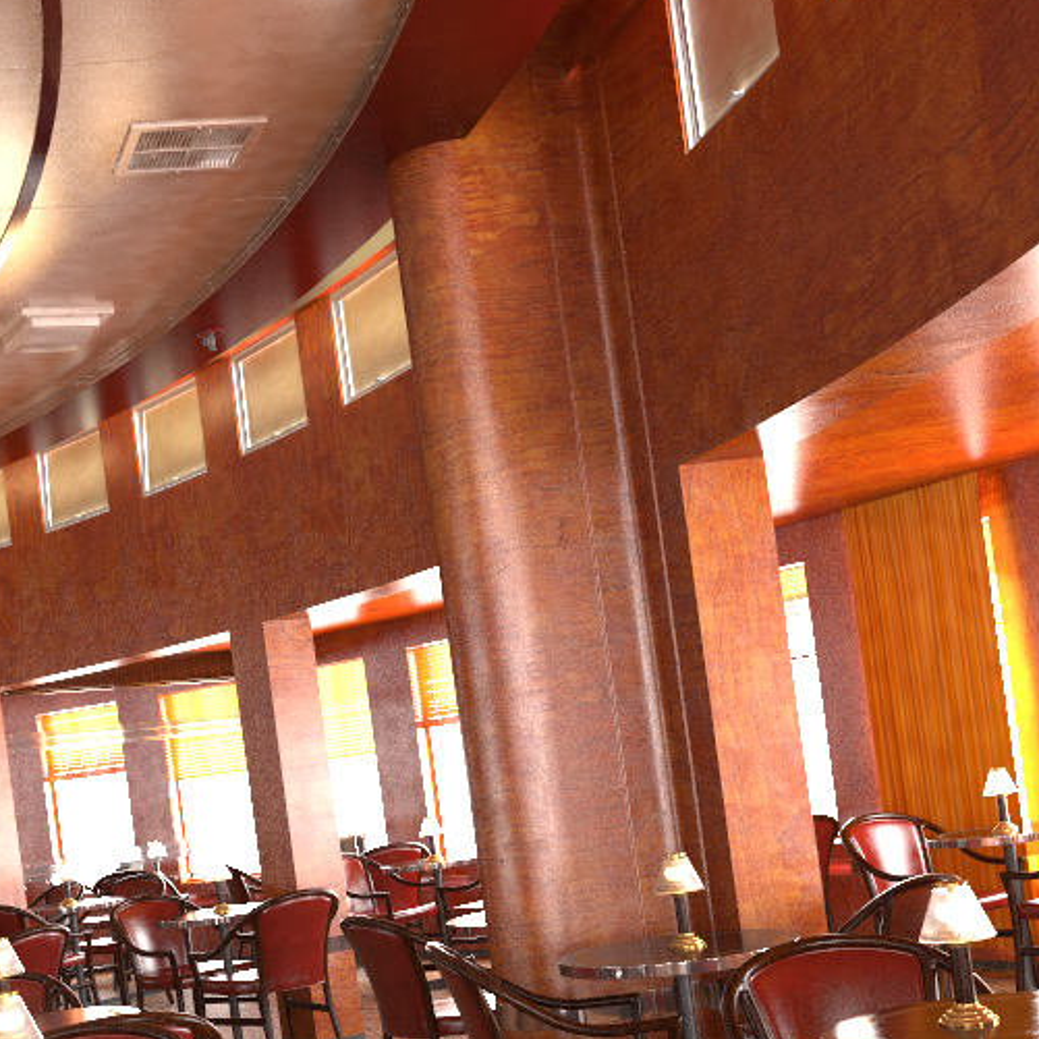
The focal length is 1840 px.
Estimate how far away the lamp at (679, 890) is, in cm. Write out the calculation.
Opposite edges: (671, 852), (695, 952)
Actual span ≈ 27.7 cm
Span in pixels = √((695 − 671)² + (952 − 852)²) = 103 px
Depth = focal length × actual span / span in pixels = 1840 × 27.7 / 103 = 494.8 cm
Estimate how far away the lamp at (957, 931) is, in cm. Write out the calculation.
Opposite edges: (956, 878), (960, 1033)
Actual span ≈ 27.6 cm
Span in pixels = √((960 − 956)² + (1033 − 878)²) = 155 px
Depth = focal length × actual span / span in pixels = 1840 × 27.6 / 155 = 327.6 cm
